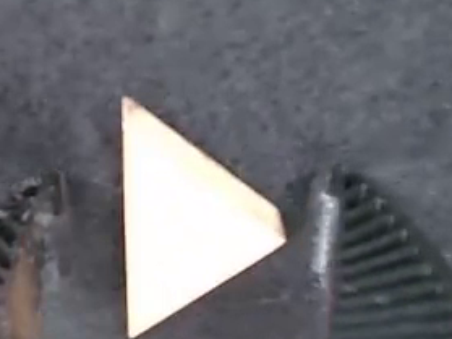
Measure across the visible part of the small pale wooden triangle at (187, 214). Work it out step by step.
Real span ≈ 2.5 cm
Opposite edges: (125, 217), (279, 212)
Span in the image = √((279 − 125)² + (217 − 212)²) = 154 px
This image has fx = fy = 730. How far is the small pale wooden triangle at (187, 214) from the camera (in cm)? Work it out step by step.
Distance = focal length × real span ÷ span in the image = 730 × 2.5 ÷ 154 = 11.9 cm
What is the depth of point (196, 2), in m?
0.102
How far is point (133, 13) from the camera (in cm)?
10.4
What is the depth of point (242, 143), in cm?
11.3
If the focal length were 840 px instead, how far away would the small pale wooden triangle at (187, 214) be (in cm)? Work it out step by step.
Distance = focal length × real span ÷ span in the image = 840 × 2.5 ÷ 154 = 13.6 cm
